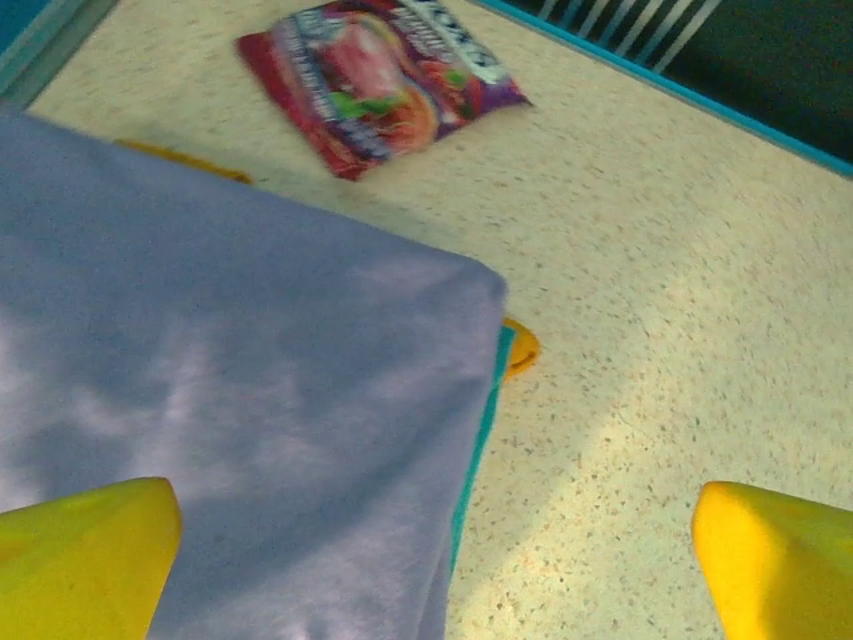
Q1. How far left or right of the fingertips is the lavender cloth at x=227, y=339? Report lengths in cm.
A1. I'd say 7.5 cm to the left.

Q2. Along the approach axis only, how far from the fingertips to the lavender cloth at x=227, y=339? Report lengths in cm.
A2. Estimated 9.4 cm.

